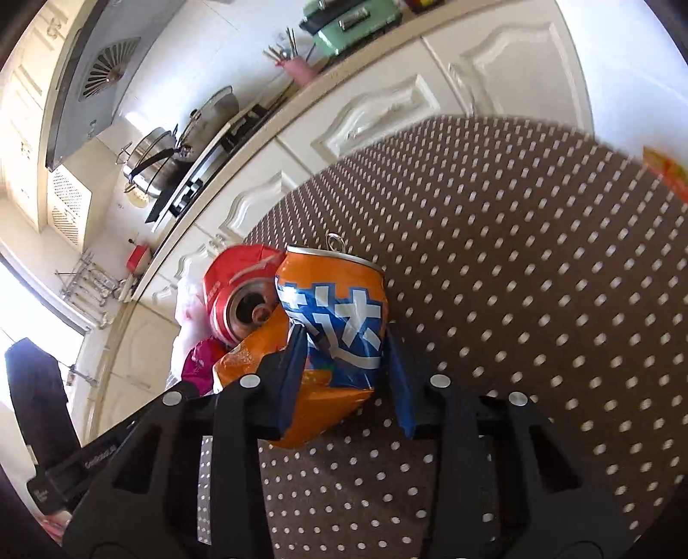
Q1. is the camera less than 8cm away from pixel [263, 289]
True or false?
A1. false

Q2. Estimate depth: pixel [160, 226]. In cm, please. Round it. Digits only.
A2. 143

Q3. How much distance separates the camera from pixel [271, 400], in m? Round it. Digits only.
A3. 0.07

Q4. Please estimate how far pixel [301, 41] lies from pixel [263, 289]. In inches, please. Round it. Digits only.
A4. 40

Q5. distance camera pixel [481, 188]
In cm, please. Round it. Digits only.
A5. 14

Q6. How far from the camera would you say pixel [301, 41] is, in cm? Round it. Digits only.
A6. 72

